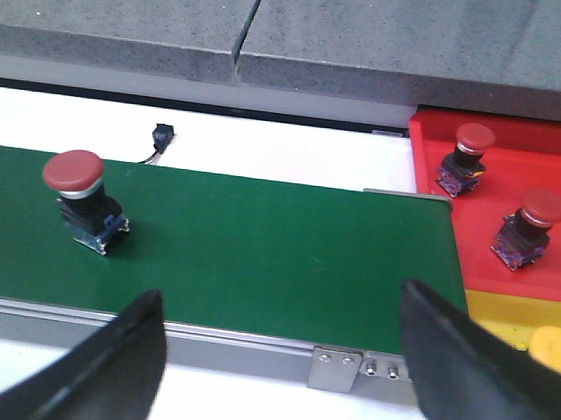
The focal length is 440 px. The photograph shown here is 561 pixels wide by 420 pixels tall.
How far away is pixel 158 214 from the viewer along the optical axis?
365 mm

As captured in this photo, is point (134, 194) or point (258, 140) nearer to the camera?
point (134, 194)

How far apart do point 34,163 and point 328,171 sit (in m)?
0.30

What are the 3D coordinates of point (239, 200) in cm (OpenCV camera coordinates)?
(-3.6, -0.8, 37.9)

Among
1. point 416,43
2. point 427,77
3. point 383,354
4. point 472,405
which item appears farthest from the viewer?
point 416,43

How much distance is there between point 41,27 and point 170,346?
412mm

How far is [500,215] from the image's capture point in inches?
18.51

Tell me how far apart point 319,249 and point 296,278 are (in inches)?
1.31

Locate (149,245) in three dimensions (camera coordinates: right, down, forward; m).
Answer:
(-0.103, 0.027, 0.344)

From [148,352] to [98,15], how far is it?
1.767 ft

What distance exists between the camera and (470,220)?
0.47 m

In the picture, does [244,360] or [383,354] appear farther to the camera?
[244,360]

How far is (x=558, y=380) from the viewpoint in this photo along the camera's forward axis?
0.07 metres

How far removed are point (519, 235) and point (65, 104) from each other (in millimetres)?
548

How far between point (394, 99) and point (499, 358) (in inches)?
18.48

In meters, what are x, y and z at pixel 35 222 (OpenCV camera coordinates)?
(-0.197, 0.010, 0.354)

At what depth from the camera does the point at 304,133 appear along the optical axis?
1.817 ft

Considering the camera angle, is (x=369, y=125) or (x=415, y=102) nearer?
(x=415, y=102)

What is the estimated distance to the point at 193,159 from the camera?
1.686ft

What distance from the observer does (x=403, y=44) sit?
525 millimetres

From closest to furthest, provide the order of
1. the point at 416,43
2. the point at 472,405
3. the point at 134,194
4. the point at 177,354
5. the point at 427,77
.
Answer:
the point at 472,405, the point at 177,354, the point at 134,194, the point at 427,77, the point at 416,43

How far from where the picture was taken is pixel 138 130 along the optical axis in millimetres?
544

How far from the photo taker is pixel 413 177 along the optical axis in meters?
0.51
